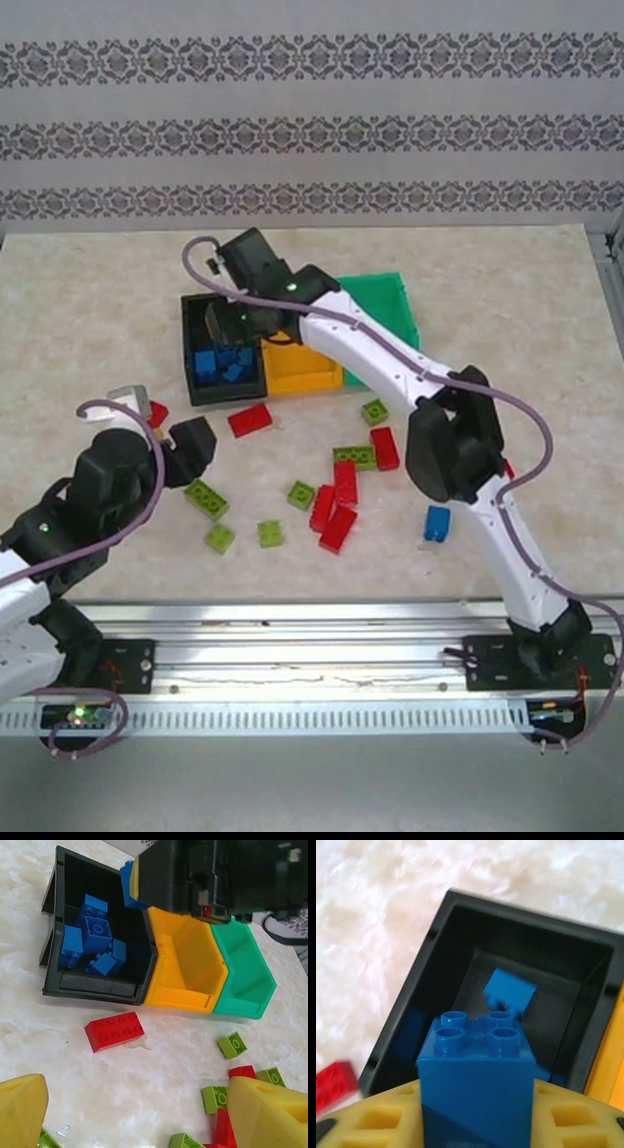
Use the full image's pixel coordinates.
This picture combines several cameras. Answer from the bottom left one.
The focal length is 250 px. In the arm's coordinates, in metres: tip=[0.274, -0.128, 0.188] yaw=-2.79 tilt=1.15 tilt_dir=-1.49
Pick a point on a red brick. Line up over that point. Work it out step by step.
Red brick: pixel (115, 1031)
Spot straight below the gripper: (31, 1135)
Gap right in the picture ≈ 0.063 m
Gap up in the picture ≈ 0.107 m
Picture right, in the arm's axes = (cos(yaw), sin(yaw)) = (cos(-2.79), sin(-2.79)) = (-0.939, -0.344)
Picture up, in the arm's axes = (-sin(yaw), cos(yaw)) = (0.344, -0.939)
Move = gap right * picture right + gap up * picture up = 0.063 * (-0.939, -0.344) + 0.107 * (0.344, -0.939) = (-0.022, -0.122) m
New position = tip + move = (0.274, -0.128) + (-0.022, -0.122) = (0.252, -0.250) m
Distance to move = sqrt((-0.022)^2 + (-0.122)^2) = 0.124 m
Already lined up (within 0.02 m)? 0.124 >= 0.02, so no
